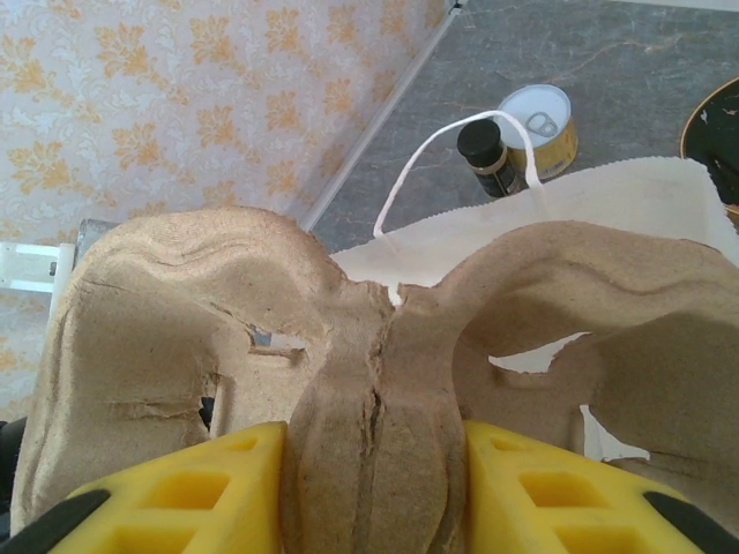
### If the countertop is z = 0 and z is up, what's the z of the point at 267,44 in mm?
It's 163 mm up.

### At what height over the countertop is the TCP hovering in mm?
The drop is 358 mm.

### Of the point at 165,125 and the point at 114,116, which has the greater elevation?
It's the point at 114,116.

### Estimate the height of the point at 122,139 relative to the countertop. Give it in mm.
Its height is 235 mm.

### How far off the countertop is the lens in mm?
It's 445 mm up.

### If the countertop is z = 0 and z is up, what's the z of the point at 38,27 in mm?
It's 341 mm up.

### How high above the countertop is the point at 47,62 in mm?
It's 324 mm up.

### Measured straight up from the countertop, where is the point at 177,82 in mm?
Its height is 222 mm.

